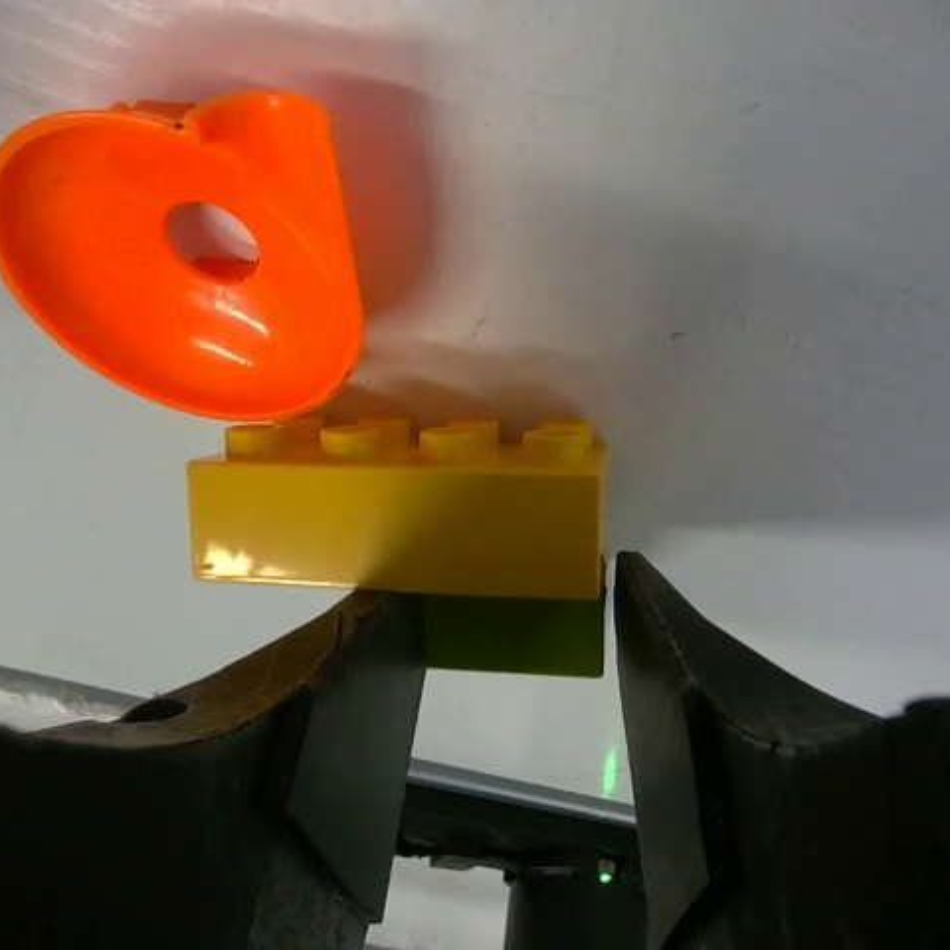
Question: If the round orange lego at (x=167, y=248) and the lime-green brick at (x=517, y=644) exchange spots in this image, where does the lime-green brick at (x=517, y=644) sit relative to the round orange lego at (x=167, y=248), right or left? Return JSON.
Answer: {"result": "left"}

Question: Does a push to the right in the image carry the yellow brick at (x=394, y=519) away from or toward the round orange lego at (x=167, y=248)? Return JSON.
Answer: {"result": "away from"}

